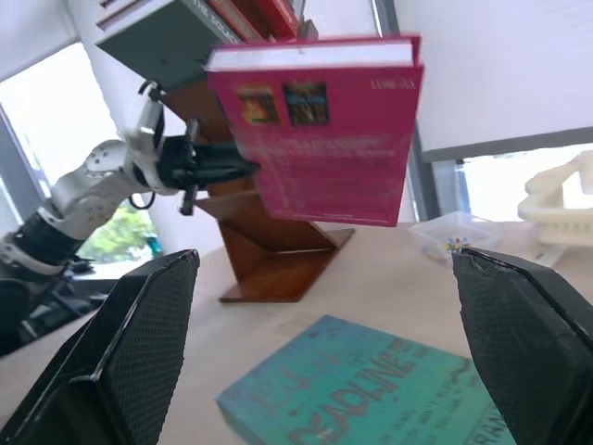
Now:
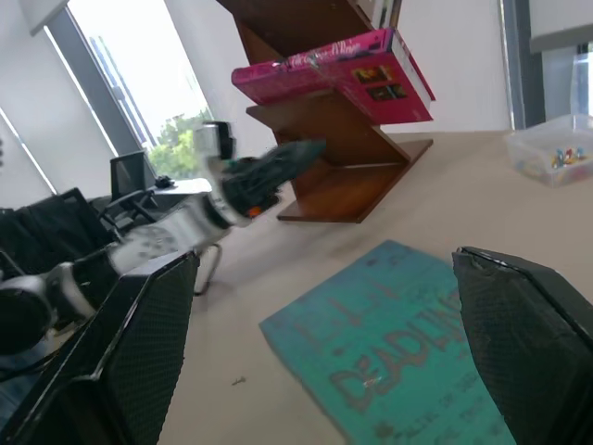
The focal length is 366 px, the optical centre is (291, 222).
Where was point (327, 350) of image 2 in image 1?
[283, 413]
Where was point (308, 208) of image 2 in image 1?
[248, 290]
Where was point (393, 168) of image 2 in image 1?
[323, 253]
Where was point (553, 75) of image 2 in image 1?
[441, 180]
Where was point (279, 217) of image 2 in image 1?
[221, 299]
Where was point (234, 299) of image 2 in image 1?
[183, 380]
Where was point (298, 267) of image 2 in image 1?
[245, 344]
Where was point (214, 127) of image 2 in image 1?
moved
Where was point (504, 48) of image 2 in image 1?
hidden
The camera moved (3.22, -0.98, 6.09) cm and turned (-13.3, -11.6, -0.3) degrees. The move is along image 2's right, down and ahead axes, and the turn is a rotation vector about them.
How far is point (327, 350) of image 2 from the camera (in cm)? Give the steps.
In image 1: (283, 413)
Lens distortion: small
Without the rotation = (283, 413) rotated by (13.3, 11.6, 0.3) degrees = (355, 317)
Disparity in y = 317 - 350 = -33 px
Pixels from centre = 317 - 222 = 95 px
Depth = (focal length * move down - pixels from centre * move ahead) / disparity = (366 * (-0.98) - 95 * 6.09) / (-33) = (-358.68 - 578.55) / (-33) = -937.23 / (-33) = 28.4 cm
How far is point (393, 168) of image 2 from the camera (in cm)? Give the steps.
In image 1: (323, 253)
Lens distortion: small
Without the rotation = (323, 253) rotated by (13.3, 11.6, 0.3) degrees = (401, 167)
Disparity in x = 401 - 393 = 8 px, too small to triangulate
Depth ~ 62.7 cm
